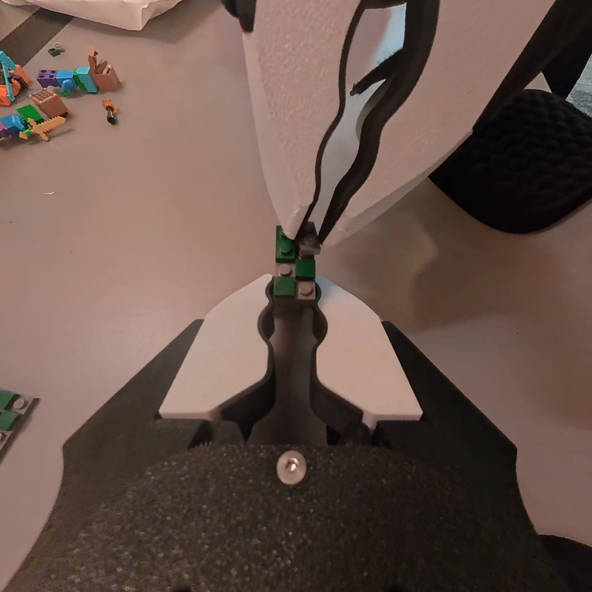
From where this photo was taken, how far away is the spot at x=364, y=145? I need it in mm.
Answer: ~78 mm.
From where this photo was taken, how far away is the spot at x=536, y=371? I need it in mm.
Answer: ~156 mm.
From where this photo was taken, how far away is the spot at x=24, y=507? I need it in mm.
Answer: ~117 mm.
